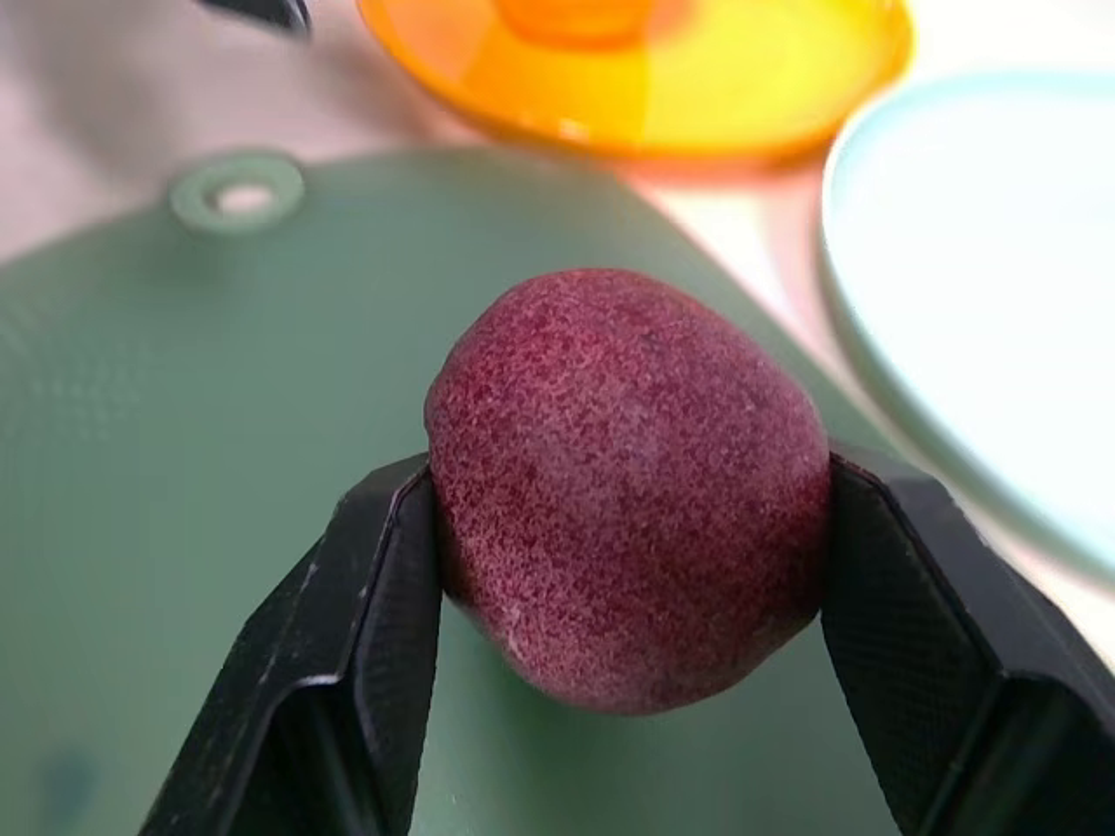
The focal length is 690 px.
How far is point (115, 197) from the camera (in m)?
0.20
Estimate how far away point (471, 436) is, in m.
0.08
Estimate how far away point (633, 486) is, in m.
0.08
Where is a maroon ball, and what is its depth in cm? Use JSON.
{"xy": [629, 462], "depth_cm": 7.6}
